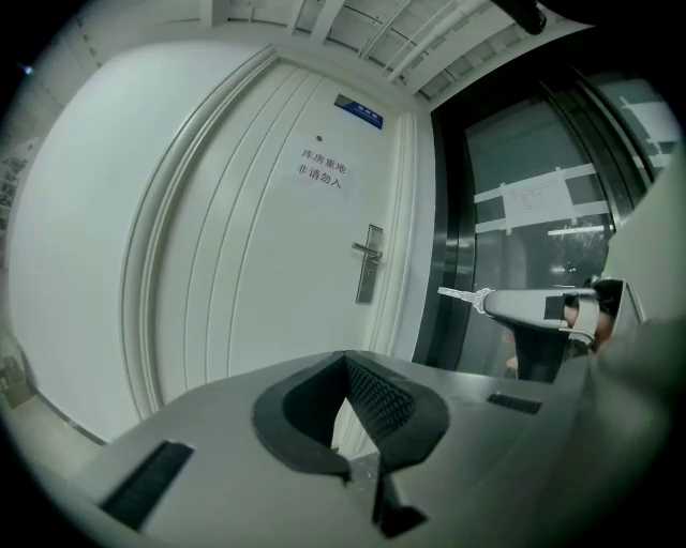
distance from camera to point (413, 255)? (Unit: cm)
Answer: about 71.6cm
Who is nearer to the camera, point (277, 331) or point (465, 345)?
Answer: point (277, 331)
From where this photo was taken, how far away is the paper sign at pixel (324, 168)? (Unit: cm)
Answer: about 57.8cm
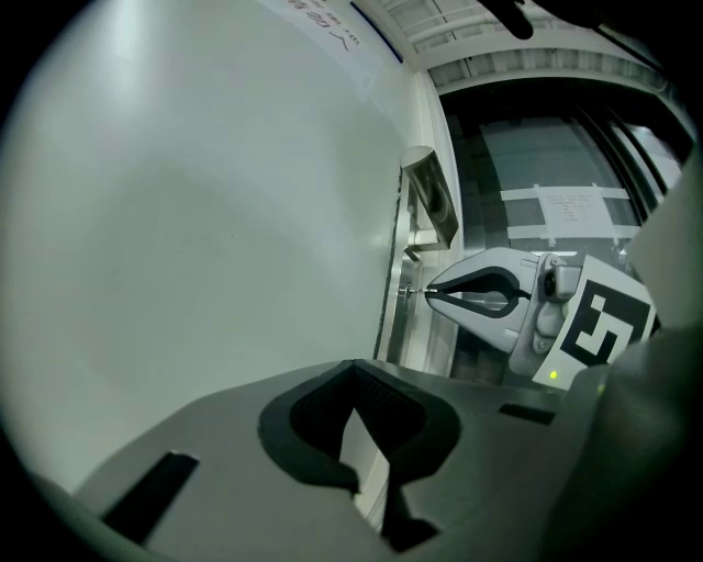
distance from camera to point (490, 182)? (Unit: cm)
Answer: about 52.9cm
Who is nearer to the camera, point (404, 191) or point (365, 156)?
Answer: point (365, 156)
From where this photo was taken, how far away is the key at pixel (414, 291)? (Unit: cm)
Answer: about 20.6cm
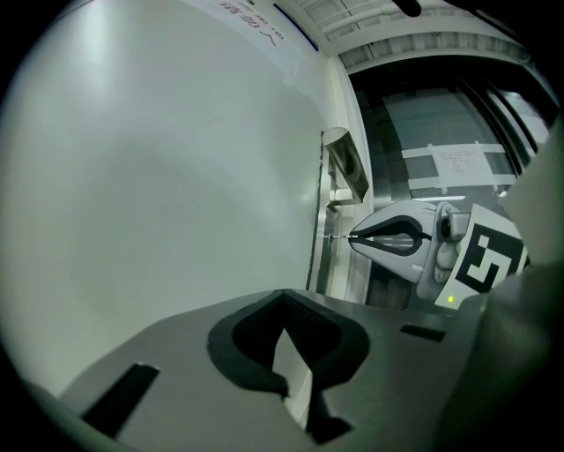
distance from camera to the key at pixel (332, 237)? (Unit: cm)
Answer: about 20.4cm
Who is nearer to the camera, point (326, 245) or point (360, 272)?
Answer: point (326, 245)
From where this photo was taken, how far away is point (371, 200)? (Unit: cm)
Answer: about 30.0cm
